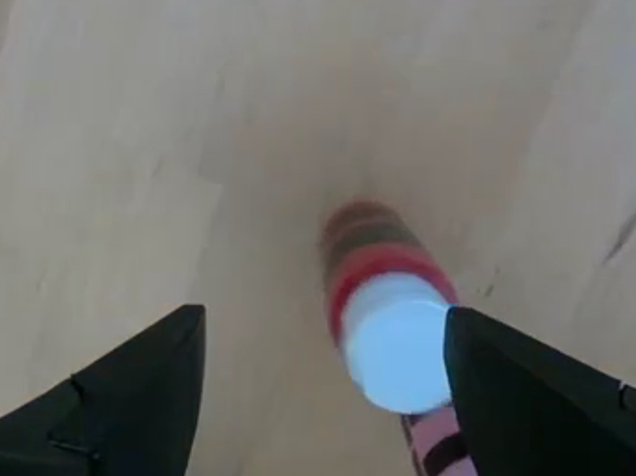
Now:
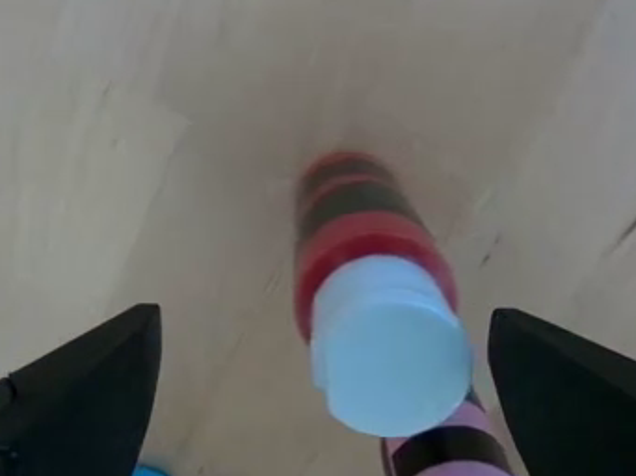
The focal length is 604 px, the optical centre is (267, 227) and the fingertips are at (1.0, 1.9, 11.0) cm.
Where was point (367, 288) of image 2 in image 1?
[385, 297]
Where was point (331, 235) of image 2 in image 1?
[352, 262]
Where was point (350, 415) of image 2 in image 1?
[381, 397]
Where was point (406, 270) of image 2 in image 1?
[415, 282]
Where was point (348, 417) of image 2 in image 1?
[379, 399]
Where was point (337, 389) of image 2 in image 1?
[370, 380]
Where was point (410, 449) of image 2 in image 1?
[438, 452]
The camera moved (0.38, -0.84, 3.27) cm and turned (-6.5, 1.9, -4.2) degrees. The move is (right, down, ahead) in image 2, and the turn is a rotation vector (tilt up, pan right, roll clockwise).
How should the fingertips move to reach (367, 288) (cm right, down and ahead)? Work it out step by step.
In image 1: (385, 297)
Lens distortion: small
With the camera's turn undone = (385, 297) rotated by (6.5, -1.9, 4.2) degrees = (361, 236)
Shift in y = 236 - 288 = -52 px
Pixels from centre = 236 - 227 = 9 px
Depth = (focal length * move down - pixels from centre * move ahead) / shift = (604 * (-0.84) - 9 * 3.27) / (-52) = (-507.36 - 29.43) / (-52) = -536.79 / (-52) = 10.3 cm
Right of the camera = (x - centre x) * depth / focal length = (367 - 267) * 10.3 / 604 = 1.7 cm
Down from the camera = (y - centre y) * depth / focal length = (288 - 227) * 10.3 / 604 = 1.0 cm
From the fingertips = (right, down, depth) - fingertips = (1.7, 1.0, 10.3) - (1.0, 1.9, 11.0) = (0.7, -0.9, -0.7) cm
If I closed now, would that point be between the fingertips? maybe
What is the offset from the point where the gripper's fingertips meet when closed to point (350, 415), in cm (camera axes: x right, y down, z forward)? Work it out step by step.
In image 1: (381, 397)
Lens distortion: small
With the camera's turn undone = (381, 397) rotated by (6.5, -1.9, 4.2) degrees = (348, 331)
Shift in y = 331 - 415 = -84 px
Pixels from centre = 331 - 227 = 104 px
Depth = (focal length * move down - pixels from centre * move ahead) / shift = (604 * (-0.84) - 104 * 3.27) / (-84) = (-507.36 - 340.08) / (-84) = -847.44 / (-84) = 10.1 cm
Right of the camera = (x - centre x) * depth / focal length = (350 - 267) * 10.1 / 604 = 1.4 cm
Down from the camera = (y - centre y) * depth / focal length = (415 - 227) * 10.1 / 604 = 3.1 cm
From the fingertips = (right, down, depth) - fingertips = (1.4, 3.1, 10.1) - (1.0, 1.9, 11.0) = (0.4, 1.2, -0.9) cm
If I closed now, would that point be between the fingertips? yes
